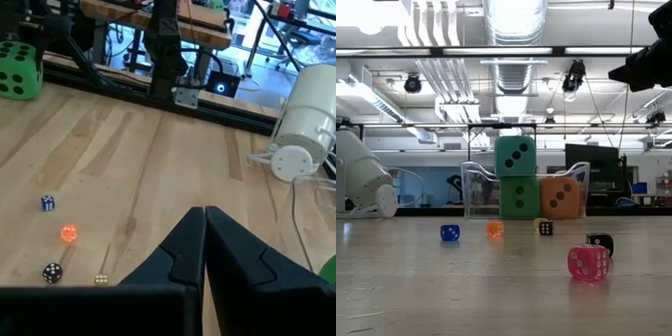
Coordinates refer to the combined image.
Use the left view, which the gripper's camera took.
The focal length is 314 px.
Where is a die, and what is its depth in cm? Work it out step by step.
Position in the image: (12, 66)
Endpoints: (14, 40), (14, 99)
Size in the image = 99 - 40 = 59 px
True size: about 10.4 cm
Depth = focal length * true size / size in the image = 314 * 10.4 / 59 = 55.3 cm
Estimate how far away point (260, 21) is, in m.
3.856
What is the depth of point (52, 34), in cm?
53.0
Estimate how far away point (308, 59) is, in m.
3.963
